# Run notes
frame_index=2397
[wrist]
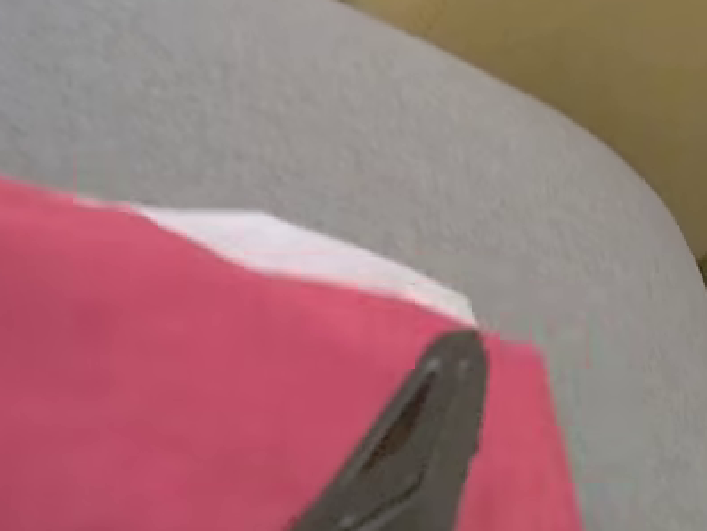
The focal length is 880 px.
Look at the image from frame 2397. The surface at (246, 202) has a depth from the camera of 28.0 cm.
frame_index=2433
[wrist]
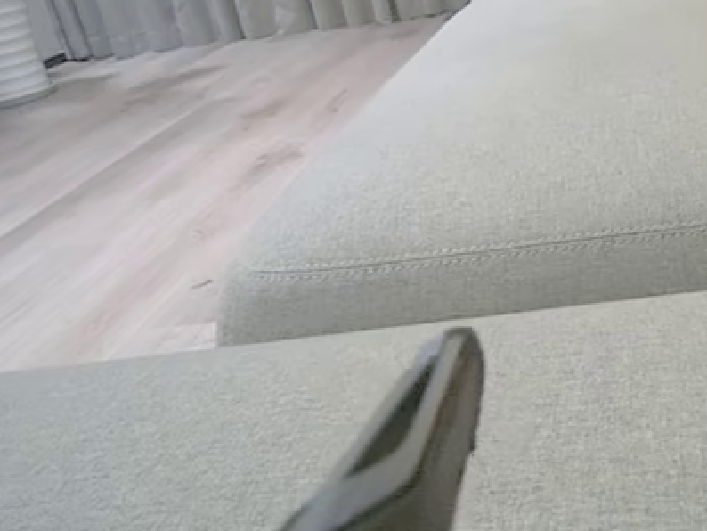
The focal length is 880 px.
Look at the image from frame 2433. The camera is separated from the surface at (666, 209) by 55.8 cm.
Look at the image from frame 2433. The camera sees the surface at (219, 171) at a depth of 216.4 cm.
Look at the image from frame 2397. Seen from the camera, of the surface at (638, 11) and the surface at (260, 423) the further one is the surface at (638, 11).
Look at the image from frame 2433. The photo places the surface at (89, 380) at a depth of 47.1 cm.
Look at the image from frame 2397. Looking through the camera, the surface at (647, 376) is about 32.8 cm away.
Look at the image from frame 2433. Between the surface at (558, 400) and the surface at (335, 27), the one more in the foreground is the surface at (558, 400).
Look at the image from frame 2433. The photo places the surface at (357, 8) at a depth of 376.0 cm.
